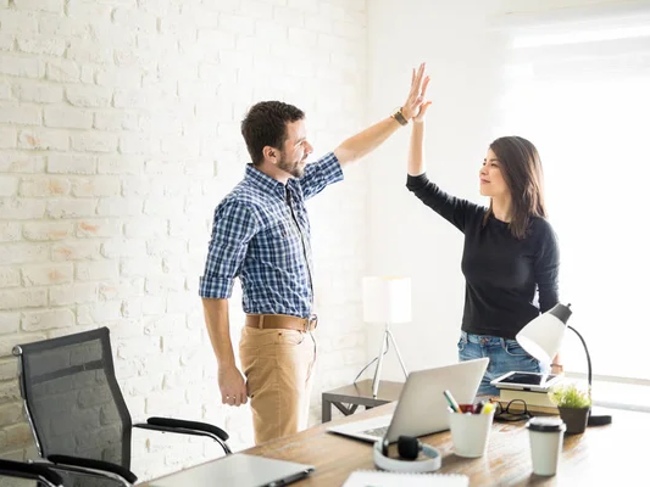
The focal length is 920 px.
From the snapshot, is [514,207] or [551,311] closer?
[551,311]

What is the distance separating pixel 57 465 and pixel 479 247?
1607 millimetres

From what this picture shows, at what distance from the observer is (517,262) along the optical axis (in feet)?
10.6

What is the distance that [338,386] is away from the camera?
193 inches

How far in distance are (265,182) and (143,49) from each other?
2.98ft

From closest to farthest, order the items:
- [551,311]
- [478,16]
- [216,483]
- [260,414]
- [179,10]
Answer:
[216,483]
[551,311]
[260,414]
[179,10]
[478,16]

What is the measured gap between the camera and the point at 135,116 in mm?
3679

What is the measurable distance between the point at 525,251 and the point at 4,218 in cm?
182

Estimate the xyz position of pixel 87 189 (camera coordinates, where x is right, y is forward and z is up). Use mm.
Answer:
(-892, 3476, 204)

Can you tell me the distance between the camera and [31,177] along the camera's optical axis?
10.8ft

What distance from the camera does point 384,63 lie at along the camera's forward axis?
4989mm

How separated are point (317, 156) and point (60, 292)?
1656mm

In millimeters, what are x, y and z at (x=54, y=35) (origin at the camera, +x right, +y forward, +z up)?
(-979, 3352, 752)

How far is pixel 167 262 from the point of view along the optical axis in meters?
3.85

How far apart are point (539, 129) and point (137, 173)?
6.52 ft

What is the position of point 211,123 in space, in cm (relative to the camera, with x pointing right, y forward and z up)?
(-50, 405, 53)

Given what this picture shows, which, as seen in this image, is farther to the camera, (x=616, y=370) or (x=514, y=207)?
(x=616, y=370)

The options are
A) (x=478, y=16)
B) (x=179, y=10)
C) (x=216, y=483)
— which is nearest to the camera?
(x=216, y=483)

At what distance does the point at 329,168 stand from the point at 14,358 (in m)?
1.34

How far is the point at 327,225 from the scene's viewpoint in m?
4.78

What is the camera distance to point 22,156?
10.7ft

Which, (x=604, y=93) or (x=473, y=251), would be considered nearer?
(x=473, y=251)

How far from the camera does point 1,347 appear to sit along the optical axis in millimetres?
3210
